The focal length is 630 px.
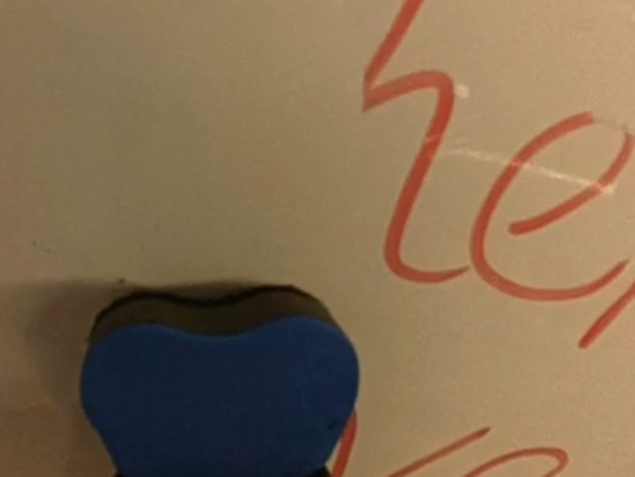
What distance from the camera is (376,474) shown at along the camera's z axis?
0.12 m

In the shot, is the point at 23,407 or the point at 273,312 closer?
the point at 273,312

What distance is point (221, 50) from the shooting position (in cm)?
8.0

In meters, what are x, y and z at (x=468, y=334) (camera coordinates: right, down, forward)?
(0.026, 0.017, 0.107)

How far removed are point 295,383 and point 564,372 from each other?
6.1 centimetres

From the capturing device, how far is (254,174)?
0.290ft

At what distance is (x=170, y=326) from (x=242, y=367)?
11 mm

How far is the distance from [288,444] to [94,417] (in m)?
0.03

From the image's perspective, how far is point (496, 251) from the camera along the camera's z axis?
0.10 m

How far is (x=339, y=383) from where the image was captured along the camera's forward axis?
0.08m

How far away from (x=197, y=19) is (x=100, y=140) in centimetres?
2.2

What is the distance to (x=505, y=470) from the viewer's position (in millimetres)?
126

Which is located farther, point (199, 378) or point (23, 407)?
point (23, 407)

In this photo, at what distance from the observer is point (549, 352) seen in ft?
0.36

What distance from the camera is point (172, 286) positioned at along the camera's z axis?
0.10 meters

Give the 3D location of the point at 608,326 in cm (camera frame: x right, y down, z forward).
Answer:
(5.5, 1.7, 11.0)

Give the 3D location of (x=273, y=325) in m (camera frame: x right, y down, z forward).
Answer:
(-0.005, 0.011, 0.079)

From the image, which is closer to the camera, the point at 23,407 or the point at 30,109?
the point at 30,109

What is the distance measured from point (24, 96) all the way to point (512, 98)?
0.07 metres

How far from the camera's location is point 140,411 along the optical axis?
0.257ft
